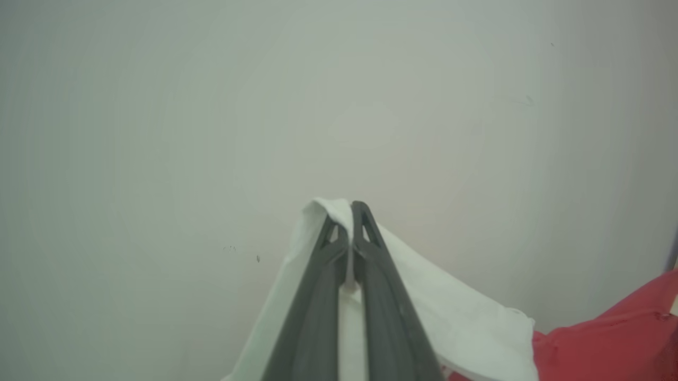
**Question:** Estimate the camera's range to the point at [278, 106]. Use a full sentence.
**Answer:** In camera coordinates, the point at [278, 106] has a depth of 31.8 cm.

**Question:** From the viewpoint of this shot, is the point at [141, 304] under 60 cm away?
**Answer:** yes

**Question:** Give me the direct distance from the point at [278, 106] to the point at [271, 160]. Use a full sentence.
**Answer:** A string stretched from the point at [278, 106] to the point at [271, 160] would measure 6.8 cm.

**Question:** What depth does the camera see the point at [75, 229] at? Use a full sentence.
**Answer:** In this image, the depth of the point at [75, 229] is roughly 26.1 cm.

